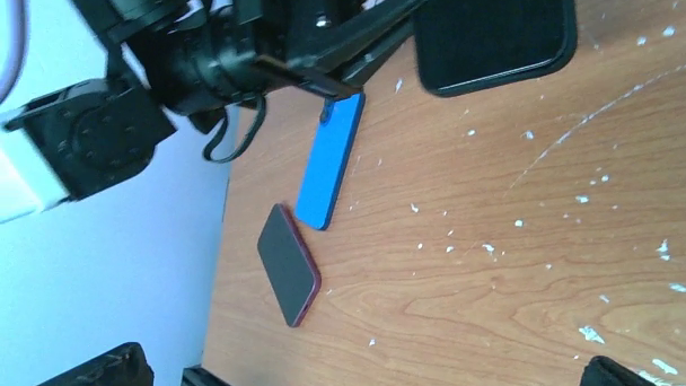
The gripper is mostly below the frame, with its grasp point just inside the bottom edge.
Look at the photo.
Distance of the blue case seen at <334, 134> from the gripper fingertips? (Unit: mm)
Estimated at 380 millimetres.
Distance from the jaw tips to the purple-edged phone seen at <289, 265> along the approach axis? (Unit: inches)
About 13.1 inches along the axis.
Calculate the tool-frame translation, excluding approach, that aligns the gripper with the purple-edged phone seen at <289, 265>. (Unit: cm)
It's 8.4 centimetres to the left and 19.8 centimetres down in the gripper's frame.
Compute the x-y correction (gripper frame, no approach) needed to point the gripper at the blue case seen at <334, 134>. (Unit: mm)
Aligning the claw with the blue case seen at <334, 134> in the gripper's frame takes 34 millimetres to the left and 62 millimetres down.
